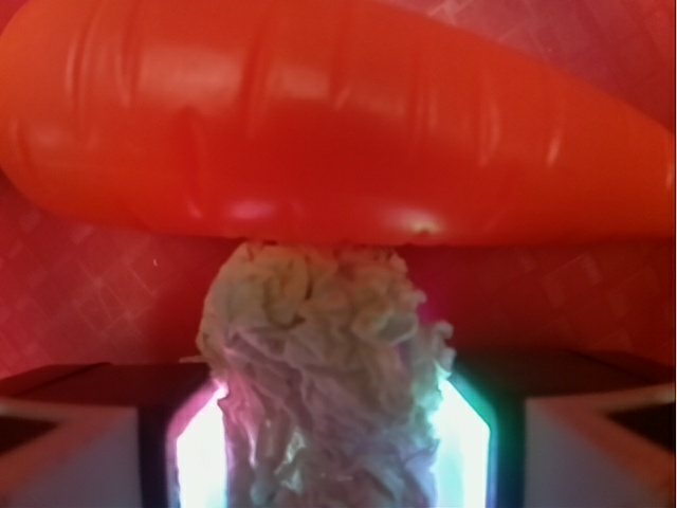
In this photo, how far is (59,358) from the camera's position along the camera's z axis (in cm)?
8.3

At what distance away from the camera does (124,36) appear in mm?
49

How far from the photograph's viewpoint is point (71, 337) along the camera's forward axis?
0.081 meters

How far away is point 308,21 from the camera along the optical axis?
5.2cm

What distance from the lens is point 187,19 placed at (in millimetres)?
51

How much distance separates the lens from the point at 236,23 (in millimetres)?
51

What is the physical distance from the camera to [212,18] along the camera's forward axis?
5.1 centimetres

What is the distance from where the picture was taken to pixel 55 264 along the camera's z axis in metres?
0.077

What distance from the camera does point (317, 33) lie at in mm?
52
